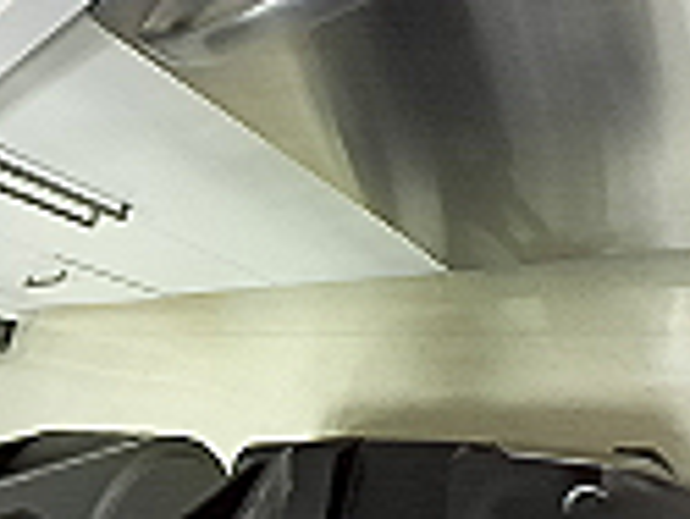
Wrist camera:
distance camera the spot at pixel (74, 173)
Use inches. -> 31.7
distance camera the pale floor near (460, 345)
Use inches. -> 38.3
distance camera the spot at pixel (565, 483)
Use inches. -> 21.5
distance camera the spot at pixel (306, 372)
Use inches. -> 47.5
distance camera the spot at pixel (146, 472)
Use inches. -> 12.0
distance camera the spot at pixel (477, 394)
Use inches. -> 36.3
